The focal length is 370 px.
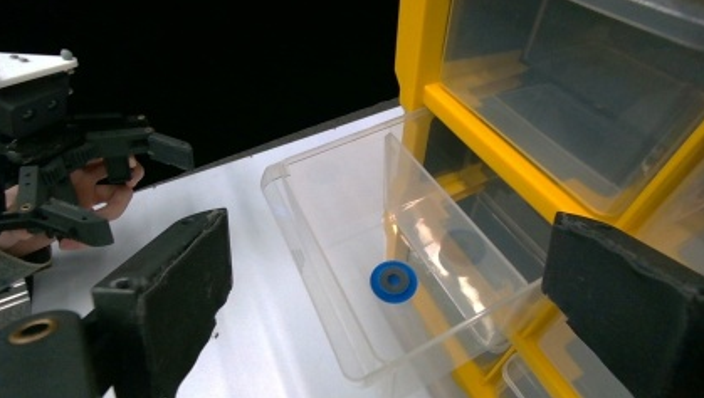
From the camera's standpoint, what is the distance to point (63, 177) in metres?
0.268

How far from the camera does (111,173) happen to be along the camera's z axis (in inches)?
12.41

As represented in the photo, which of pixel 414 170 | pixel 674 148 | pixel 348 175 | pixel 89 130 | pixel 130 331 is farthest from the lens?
pixel 89 130

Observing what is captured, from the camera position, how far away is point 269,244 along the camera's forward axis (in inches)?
15.69

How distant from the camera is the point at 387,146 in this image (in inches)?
8.46

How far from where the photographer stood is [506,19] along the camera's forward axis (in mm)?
147

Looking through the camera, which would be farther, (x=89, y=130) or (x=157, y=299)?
(x=89, y=130)

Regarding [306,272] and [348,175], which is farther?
[348,175]

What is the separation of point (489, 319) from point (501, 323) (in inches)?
0.95

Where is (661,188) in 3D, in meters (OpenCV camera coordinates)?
(0.097, -0.003, 0.114)

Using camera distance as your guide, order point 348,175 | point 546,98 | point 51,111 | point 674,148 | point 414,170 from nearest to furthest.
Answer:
1. point 674,148
2. point 546,98
3. point 414,170
4. point 348,175
5. point 51,111

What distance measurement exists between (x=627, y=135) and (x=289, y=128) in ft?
4.193

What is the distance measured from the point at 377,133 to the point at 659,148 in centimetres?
12.6

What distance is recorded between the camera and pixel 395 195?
0.231 metres

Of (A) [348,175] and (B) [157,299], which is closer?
(B) [157,299]

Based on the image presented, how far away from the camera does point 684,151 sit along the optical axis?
104 millimetres

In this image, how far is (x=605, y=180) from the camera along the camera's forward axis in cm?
13.0

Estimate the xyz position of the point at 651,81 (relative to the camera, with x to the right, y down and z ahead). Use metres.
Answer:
(0.089, -0.035, 0.108)

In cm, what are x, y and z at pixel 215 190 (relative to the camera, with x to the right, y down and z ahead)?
(-16.8, -1.0, 45.1)

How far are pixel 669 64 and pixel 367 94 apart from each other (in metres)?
1.340

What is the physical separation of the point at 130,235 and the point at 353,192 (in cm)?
30.8

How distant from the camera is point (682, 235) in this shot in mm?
116

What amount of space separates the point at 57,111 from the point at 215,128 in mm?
949
